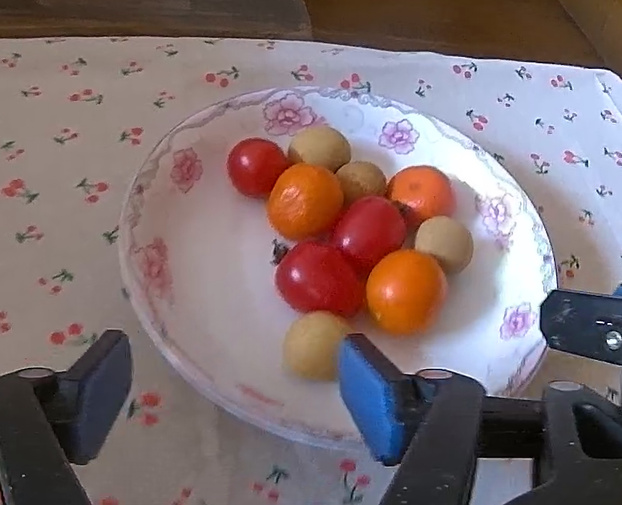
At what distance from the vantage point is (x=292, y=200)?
9.90 inches

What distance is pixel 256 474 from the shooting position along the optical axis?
0.211 m

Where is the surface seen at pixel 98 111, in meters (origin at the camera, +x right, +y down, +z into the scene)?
(-0.117, -0.077, 0.311)

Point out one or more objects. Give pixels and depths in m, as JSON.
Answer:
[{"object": "white flowered plate", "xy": [153, 228], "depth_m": 0.239}]

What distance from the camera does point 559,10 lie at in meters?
1.051

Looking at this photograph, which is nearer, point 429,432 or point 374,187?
point 429,432

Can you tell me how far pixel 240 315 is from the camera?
242 mm

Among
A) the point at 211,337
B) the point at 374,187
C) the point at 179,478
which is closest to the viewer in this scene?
the point at 179,478

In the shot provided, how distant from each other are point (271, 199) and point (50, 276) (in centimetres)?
10.1

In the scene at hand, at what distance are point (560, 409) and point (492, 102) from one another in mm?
317

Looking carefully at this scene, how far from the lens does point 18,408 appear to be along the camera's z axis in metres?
0.085

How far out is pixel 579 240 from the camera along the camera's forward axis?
31.3cm

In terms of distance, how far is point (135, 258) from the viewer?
0.219 m

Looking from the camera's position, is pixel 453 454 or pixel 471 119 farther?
pixel 471 119

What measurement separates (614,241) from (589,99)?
0.134m

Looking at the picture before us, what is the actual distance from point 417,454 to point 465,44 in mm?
919

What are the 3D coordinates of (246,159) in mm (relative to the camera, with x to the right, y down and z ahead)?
(-29, -42, 265)

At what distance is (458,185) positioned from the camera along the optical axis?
295mm
